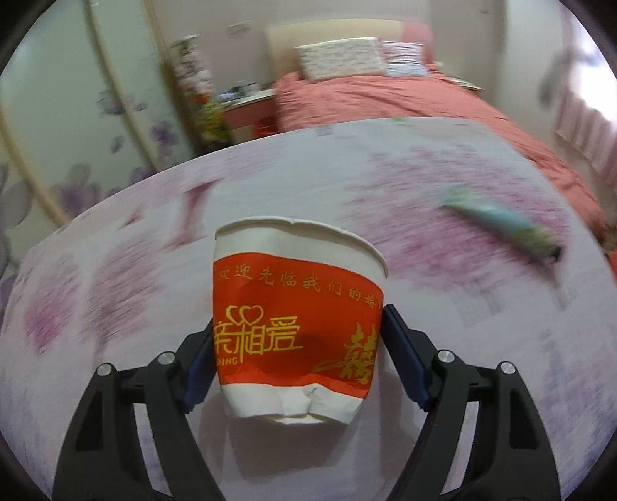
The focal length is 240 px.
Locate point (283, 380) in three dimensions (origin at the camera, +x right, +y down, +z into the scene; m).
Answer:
(-0.008, 0.043, 0.071)

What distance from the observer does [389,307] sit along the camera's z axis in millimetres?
102

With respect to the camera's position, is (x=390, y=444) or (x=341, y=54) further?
(x=341, y=54)

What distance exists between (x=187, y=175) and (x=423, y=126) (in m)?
0.301

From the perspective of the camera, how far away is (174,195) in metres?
0.226

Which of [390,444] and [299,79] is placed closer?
[390,444]

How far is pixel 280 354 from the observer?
2.87 inches

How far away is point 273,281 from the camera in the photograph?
79 millimetres

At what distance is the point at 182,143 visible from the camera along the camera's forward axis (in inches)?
62.48

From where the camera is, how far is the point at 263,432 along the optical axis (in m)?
0.088

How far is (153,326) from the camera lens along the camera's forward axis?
13.1 cm

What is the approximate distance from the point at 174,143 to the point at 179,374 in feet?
6.224

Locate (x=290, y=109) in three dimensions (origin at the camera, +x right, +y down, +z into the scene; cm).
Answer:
(-8.7, -74.4, 108.0)

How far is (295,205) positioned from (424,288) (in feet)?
0.364

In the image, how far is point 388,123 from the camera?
0.260 meters

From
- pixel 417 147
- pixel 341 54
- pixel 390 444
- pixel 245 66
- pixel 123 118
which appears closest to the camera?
pixel 390 444

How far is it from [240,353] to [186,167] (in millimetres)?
274

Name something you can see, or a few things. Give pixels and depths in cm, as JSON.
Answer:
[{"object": "light green tube", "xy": [501, 227], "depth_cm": 13.2}]
